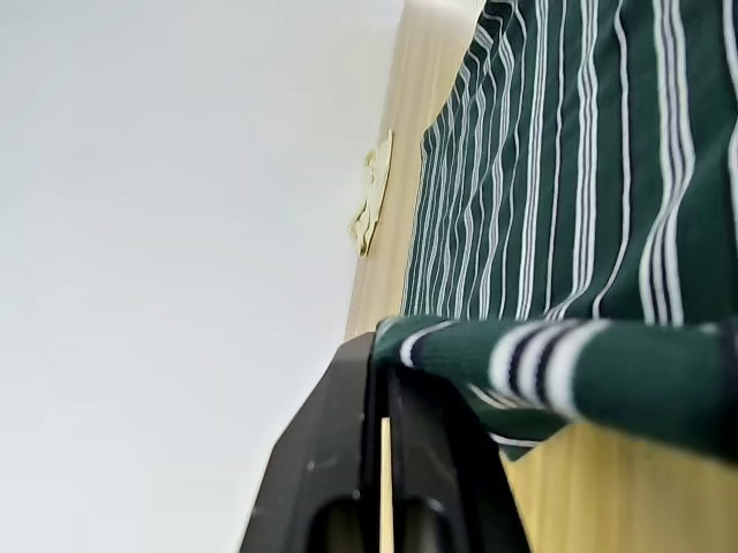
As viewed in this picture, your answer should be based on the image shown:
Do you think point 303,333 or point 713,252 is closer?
point 713,252

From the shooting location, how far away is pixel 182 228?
0.619 m

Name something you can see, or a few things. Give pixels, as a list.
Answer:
- small pale scrap (369, 196)

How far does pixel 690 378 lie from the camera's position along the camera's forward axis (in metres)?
0.050

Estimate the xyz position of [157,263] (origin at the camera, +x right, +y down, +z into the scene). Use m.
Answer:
(-0.376, -0.064, 0.602)

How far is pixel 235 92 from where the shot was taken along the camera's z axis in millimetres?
671

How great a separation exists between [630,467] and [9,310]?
0.772 metres

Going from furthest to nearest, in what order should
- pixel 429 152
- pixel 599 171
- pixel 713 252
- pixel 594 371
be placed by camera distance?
pixel 429 152
pixel 599 171
pixel 713 252
pixel 594 371

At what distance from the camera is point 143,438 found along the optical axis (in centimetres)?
55.5

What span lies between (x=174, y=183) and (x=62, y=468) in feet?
1.588

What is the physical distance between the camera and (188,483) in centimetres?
56.5

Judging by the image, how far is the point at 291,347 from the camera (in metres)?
0.655

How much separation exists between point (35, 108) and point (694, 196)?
0.870 meters

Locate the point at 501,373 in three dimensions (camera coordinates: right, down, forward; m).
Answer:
(0.024, 0.014, 0.066)

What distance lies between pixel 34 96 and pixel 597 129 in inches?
33.21

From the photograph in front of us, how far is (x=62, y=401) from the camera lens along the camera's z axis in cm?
53.1

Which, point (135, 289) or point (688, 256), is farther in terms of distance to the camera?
point (135, 289)

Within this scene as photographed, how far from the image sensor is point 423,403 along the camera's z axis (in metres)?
0.065
